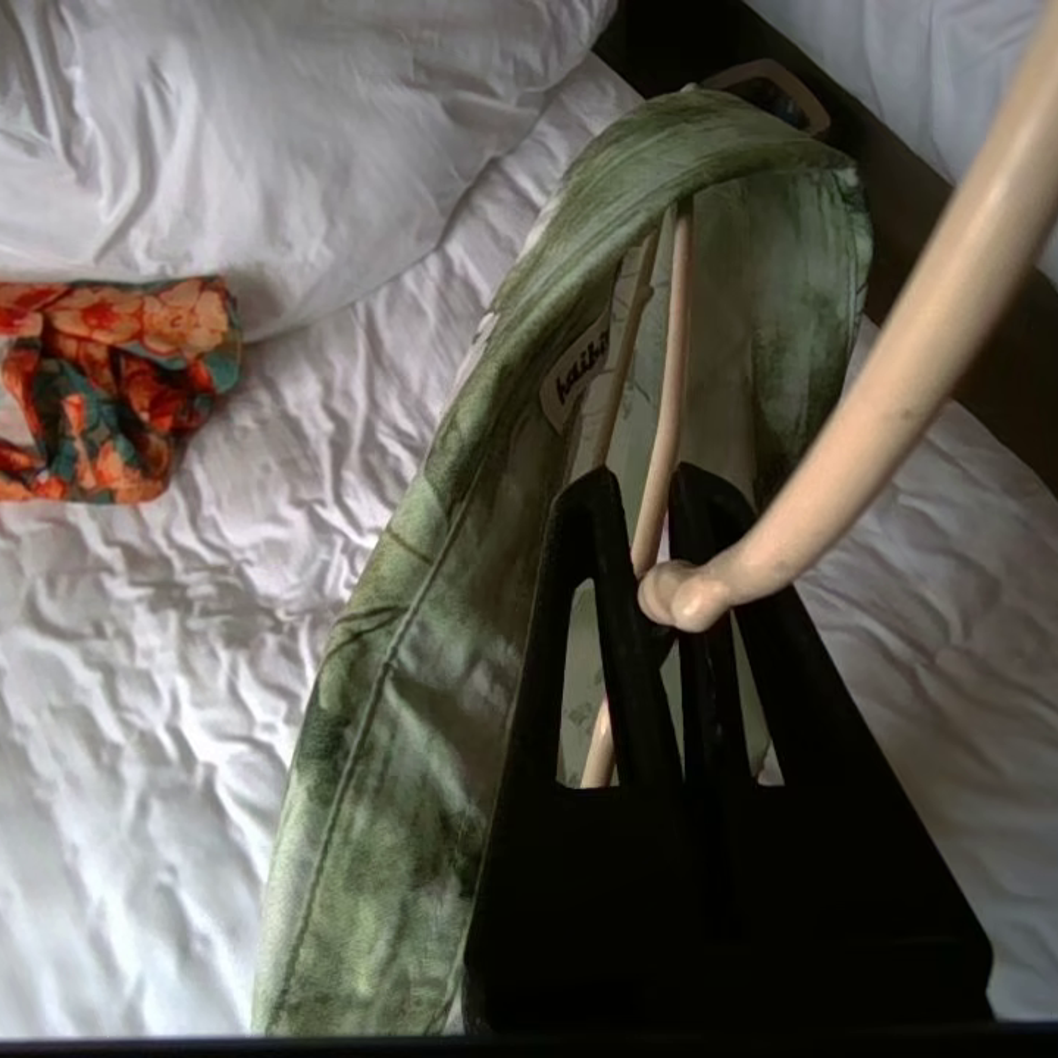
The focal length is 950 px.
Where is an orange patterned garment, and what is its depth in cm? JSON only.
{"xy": [27, 387], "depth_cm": 92.9}
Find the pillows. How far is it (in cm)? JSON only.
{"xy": [109, 131], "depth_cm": 93.6}
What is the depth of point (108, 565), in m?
0.968
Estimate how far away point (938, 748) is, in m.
0.807
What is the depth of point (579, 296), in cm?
16.3
